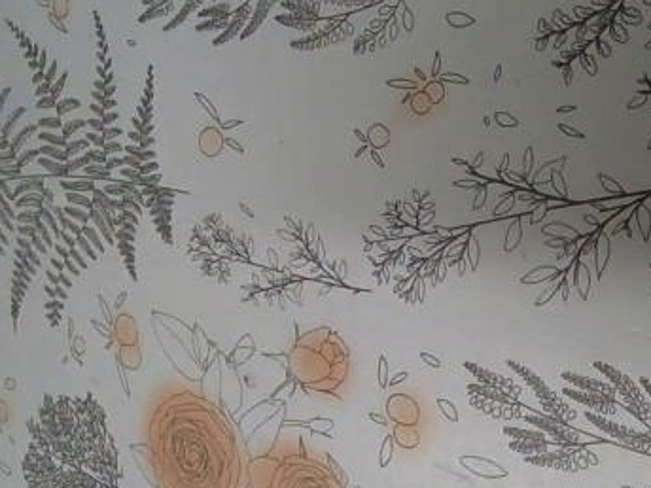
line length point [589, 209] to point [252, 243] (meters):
0.088
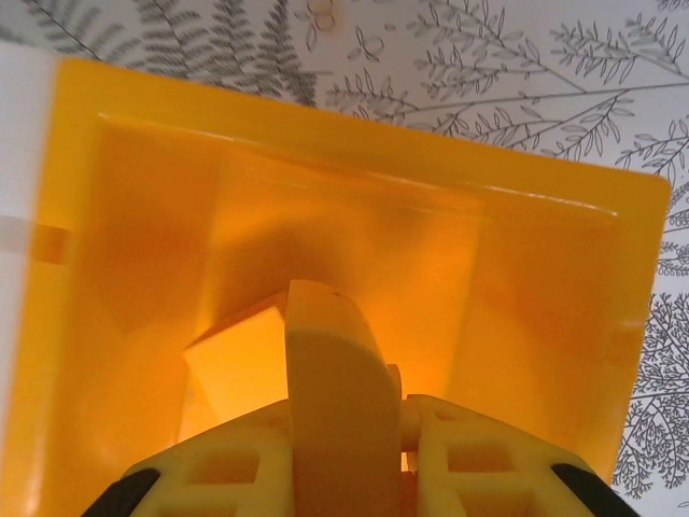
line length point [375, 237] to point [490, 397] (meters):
0.066
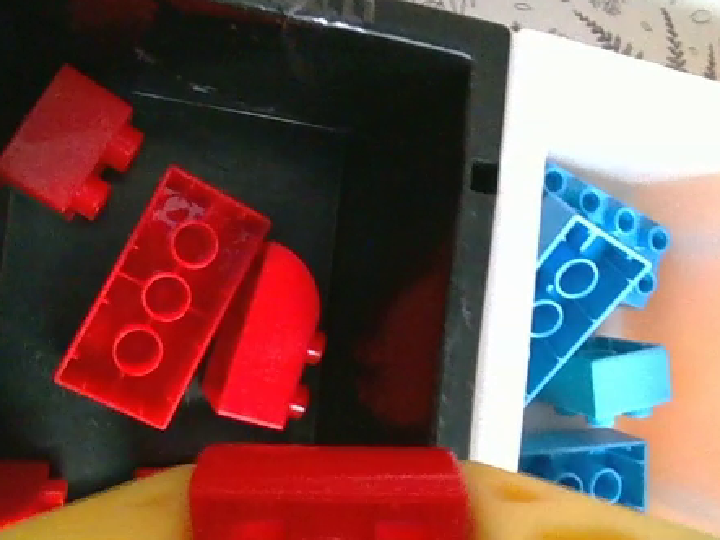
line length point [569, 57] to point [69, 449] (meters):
0.170
